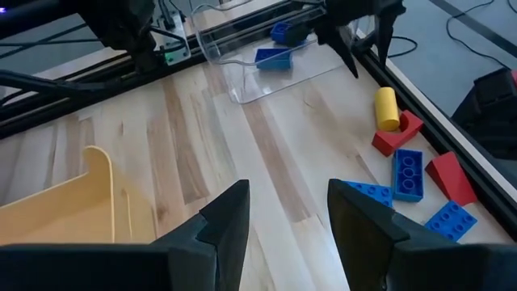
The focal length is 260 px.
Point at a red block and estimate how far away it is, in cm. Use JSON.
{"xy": [444, 170], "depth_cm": 32.2}
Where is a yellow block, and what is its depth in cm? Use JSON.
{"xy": [386, 108], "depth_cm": 37.3}
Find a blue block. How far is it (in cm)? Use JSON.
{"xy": [451, 222], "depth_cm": 29.1}
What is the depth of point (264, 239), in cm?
33.6
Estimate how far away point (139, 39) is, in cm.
46.9
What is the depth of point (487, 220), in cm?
30.3
